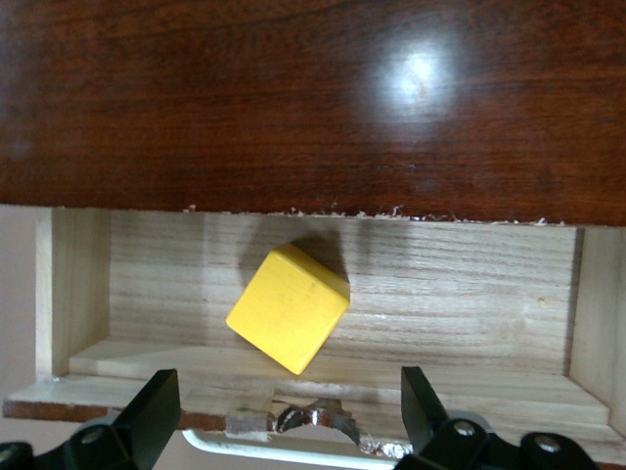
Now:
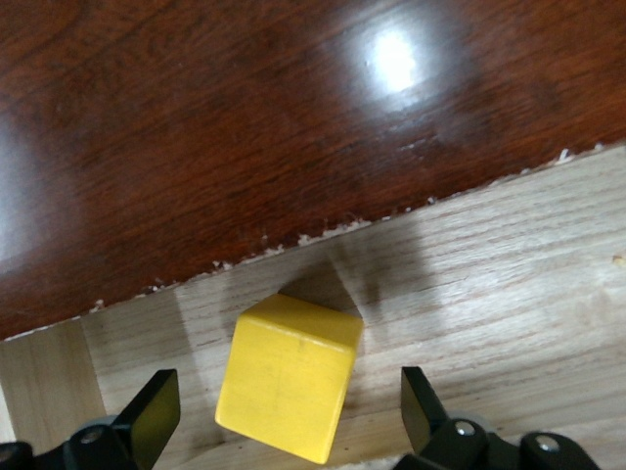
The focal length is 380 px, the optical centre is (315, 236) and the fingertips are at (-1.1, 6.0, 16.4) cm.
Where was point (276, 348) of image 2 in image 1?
[293, 283]
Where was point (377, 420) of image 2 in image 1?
[334, 361]
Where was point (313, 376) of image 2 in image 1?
[313, 311]
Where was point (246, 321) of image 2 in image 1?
[276, 256]
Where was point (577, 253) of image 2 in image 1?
[517, 287]
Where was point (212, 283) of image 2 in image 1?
[239, 217]
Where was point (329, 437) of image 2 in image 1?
[308, 356]
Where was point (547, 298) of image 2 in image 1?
[485, 312]
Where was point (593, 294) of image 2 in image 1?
[516, 319]
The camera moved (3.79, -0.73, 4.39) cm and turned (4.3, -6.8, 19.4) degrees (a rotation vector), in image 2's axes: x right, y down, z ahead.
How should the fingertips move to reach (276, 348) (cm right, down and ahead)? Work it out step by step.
In image 1: (293, 283)
Lens distortion: small
Without the rotation = (293, 283) rotated by (-4.3, 6.8, -19.4) degrees = (359, 309)
Shift in x = 359 − 276 = 83 px
Pixels from centre = 359 − 315 = 44 px
Depth = (focal length × move right − pixels from centre × move ahead) / shift = (380 × 3.79 − 44 × 4.39) / 83 = (1440.2 − 193.16) / 83 = 1247.04 / 83 = 15.0 cm
Right of the camera = (x − centre x) × depth / focal length = (276 − 315) × 15.0 / 380 = -1.5 cm
Down from the camera = (y − centre y) × depth / focal length = (348 − 236) × 15.0 / 380 = 4.4 cm
Offset = (right, down, depth) − fingertips = (-1.5, 4.4, 15.0) − (-1.1, 6.0, 16.4) = (-0.4, -1.6, -1.4) cm
Is that point where the fingertips would close? maybe
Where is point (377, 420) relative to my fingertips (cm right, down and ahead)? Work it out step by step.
In image 1: (334, 361)
Lens distortion: small
Without the rotation = (334, 361) rotated by (-4.3, 6.8, -19.4) degrees = (428, 374)
Shift in x = 428 − 377 = 51 px
Pixels from centre = 428 − 315 = 113 px
Depth = (focal length × move right − pixels from centre × move ahead) / shift = (380 × 3.79 − 113 × 4.39) / 51 = (1440.2 − 496.07) / 51 = 944.13 / 51 = 18.5 cm
Right of the camera = (x − centre x) × depth / focal length = (377 − 315) × 18.5 / 380 = 3.0 cm
Down from the camera = (y − centre y) × depth / focal length = (420 − 236) × 18.5 / 380 = 9.0 cm
Offset = (right, down, depth) − fingertips = (3.0, 9.0, 18.5) − (-1.1, 6.0, 16.4) = (4.1, 3.0, 2.1) cm
Is that point where the fingertips would close? no
